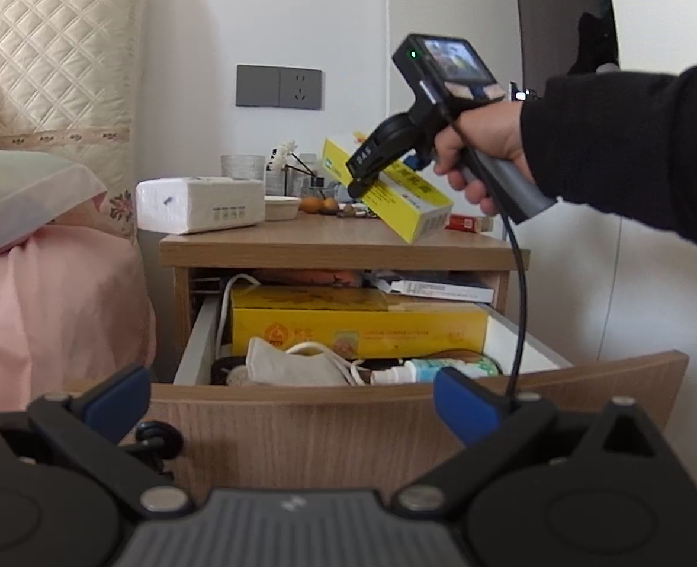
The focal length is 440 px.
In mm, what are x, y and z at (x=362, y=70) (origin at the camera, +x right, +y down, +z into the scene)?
(39, -448, 851)

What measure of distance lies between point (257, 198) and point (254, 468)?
39.2 centimetres

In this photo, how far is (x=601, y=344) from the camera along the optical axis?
0.74 m

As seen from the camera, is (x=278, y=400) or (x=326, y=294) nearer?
(x=278, y=400)

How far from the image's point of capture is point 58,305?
0.32m

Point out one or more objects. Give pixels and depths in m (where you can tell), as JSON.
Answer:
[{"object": "black sleeve", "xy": [656, 151], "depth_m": 0.208}, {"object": "white face mask", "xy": [295, 362], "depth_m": 0.372}, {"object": "nightstand", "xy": [301, 243], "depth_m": 0.423}, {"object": "large yellow carton", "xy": [360, 321], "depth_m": 0.432}, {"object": "small spray bottle", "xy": [425, 370]}, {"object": "drawer", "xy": [419, 407], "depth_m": 0.205}]

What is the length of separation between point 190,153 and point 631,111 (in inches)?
30.22

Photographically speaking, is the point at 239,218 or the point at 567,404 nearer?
the point at 567,404

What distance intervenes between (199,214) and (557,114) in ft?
1.17

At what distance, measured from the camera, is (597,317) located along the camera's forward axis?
755mm

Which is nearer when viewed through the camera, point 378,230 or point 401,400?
point 401,400

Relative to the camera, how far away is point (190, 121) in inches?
30.54

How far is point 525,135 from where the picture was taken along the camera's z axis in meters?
0.28

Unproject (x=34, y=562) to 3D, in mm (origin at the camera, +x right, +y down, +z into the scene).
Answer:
(-39, 37, 37)

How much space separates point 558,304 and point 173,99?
894 mm

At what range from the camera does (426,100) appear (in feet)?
1.12

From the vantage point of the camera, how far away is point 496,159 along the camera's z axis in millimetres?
334

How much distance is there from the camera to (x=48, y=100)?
0.56m
